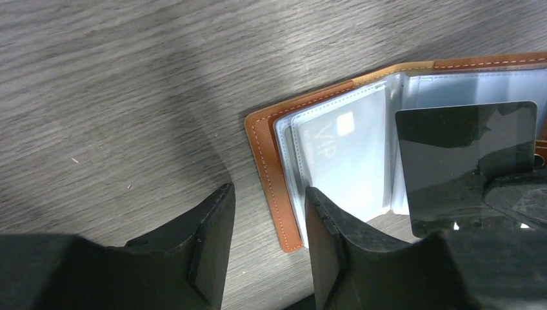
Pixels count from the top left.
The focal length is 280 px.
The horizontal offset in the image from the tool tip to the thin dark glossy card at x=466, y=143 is 94 mm right.
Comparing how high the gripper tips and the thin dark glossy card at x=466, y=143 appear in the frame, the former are lower.
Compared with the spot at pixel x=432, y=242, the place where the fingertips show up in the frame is higher.
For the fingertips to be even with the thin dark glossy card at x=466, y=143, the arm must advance 6 mm.
